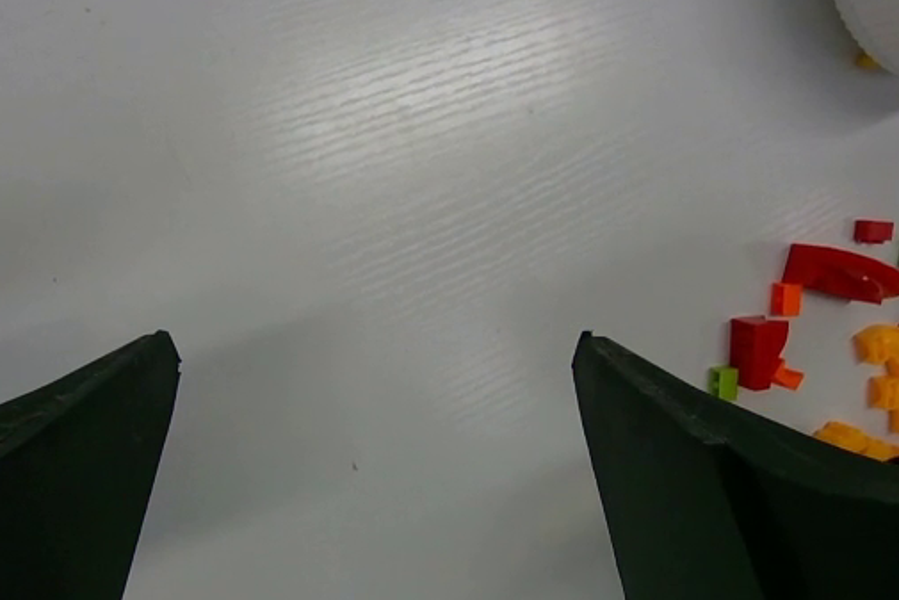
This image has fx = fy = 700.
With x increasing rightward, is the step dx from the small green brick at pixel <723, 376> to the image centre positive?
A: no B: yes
A
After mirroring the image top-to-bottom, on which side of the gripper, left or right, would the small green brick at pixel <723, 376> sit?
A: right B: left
A
